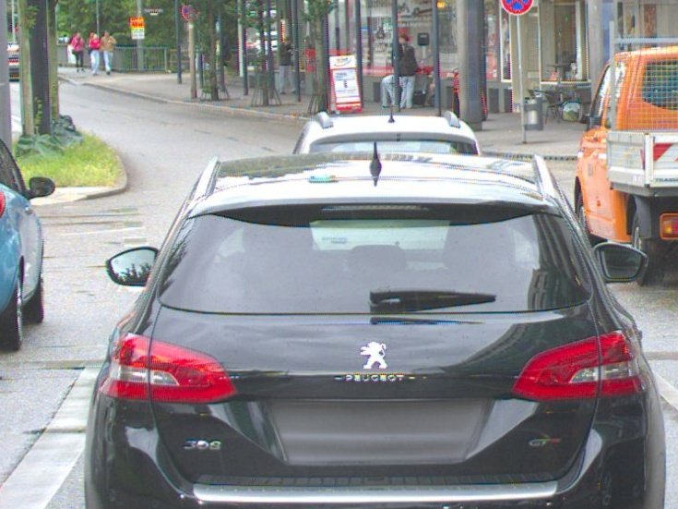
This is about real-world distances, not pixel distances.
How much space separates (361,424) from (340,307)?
343mm

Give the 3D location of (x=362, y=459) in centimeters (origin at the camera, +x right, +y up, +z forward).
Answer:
(7, -57, 889)

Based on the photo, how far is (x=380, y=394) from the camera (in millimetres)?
8850

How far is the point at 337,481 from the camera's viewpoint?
350 inches

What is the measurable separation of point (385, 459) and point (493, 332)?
1.54 feet

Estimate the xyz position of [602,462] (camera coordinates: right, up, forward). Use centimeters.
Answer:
(74, -58, 885)

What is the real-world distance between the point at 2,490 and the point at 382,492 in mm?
4820

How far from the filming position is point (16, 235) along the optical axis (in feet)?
66.3

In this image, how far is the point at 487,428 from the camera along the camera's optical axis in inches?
346

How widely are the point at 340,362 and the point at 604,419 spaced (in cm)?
77

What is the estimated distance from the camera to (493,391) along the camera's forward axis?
29.2ft

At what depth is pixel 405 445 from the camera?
29.2 ft

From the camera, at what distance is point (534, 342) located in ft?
29.2

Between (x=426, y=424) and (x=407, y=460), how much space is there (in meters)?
0.12

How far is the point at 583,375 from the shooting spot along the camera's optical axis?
895cm

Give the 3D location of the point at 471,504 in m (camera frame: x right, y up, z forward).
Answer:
(0.37, -0.70, 8.88)

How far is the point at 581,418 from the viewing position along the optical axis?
8.90m

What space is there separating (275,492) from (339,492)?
0.63 feet
